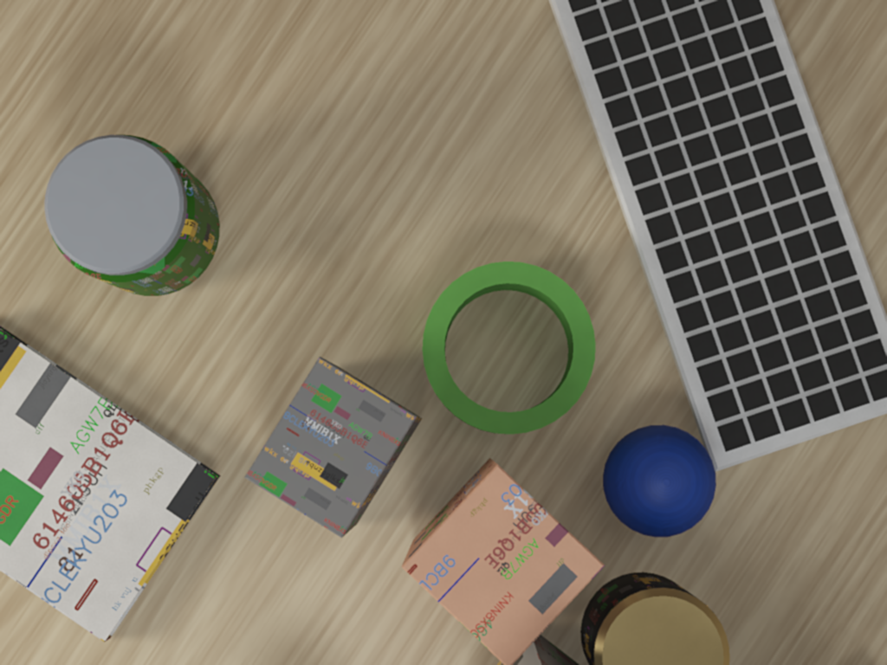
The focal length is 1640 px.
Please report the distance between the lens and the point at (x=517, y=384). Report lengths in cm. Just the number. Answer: 101.1
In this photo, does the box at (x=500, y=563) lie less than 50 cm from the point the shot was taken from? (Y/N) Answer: N
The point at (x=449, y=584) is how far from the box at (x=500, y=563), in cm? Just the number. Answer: 2.6
